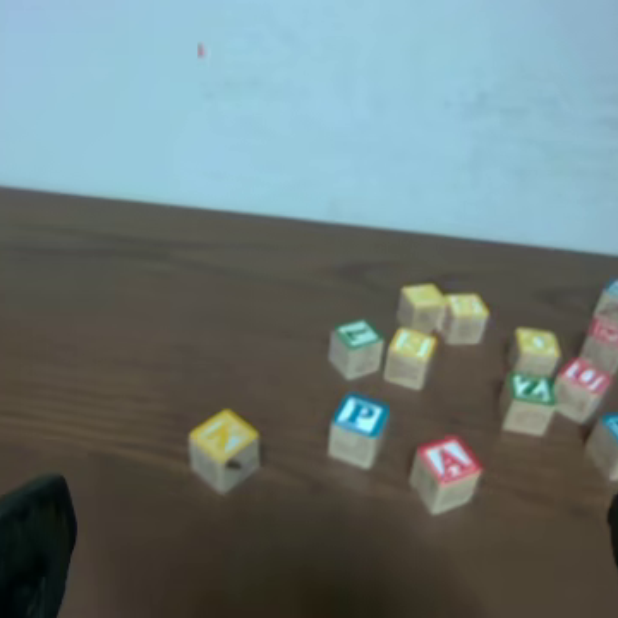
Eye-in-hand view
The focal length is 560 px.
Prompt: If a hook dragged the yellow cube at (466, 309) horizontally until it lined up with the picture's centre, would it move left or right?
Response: left

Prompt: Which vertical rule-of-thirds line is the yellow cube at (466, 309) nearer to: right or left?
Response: right

